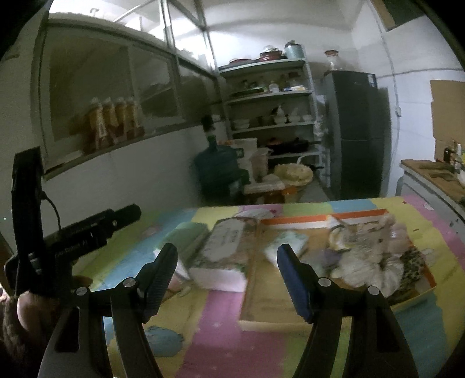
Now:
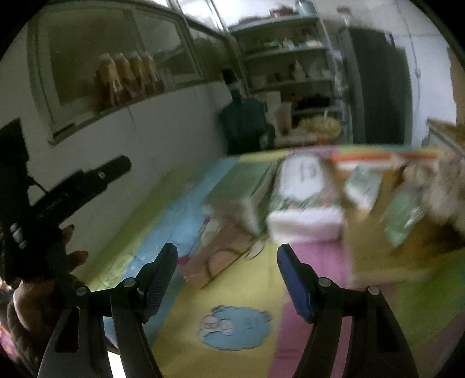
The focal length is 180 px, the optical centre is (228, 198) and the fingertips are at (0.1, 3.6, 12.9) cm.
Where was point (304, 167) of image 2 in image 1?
[228, 232]
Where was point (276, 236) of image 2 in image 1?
[198, 284]
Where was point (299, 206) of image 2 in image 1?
[209, 266]
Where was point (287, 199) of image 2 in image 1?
[203, 260]
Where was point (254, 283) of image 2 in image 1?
[178, 314]
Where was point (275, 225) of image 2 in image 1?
[195, 276]
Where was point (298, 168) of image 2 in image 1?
[224, 232]
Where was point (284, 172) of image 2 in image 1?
[213, 234]
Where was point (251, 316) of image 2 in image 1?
[171, 336]
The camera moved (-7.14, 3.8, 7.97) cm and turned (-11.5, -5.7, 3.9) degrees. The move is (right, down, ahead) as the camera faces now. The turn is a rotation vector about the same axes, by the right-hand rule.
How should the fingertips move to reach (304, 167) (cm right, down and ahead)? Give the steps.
Same point in image 1: (228, 232)
Lens distortion: too large to triangulate
Estimated depth ≈ 23.1 cm
Right of the camera ≈ 10.5 cm
Down from the camera ≈ -4.3 cm
Offset = (right, down, depth) - fingertips = (10.5, -4.3, 23.1) - (0.1, 3.6, 12.9) = (10.4, -7.9, 10.2) cm
If I closed now, would that point be between the fingertips? no
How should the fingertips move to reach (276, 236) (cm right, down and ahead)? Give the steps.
Same point in image 1: (198, 284)
Lens distortion: too large to triangulate
Estimated depth ≈ 21.1 cm
Right of the camera ≈ 5.8 cm
Down from the camera ≈ 4.7 cm
Offset = (right, down, depth) - fingertips = (5.8, 4.7, 21.1) - (0.1, 3.6, 12.9) = (5.7, 1.1, 8.2) cm
If I closed now, would that point be between the fingertips? no
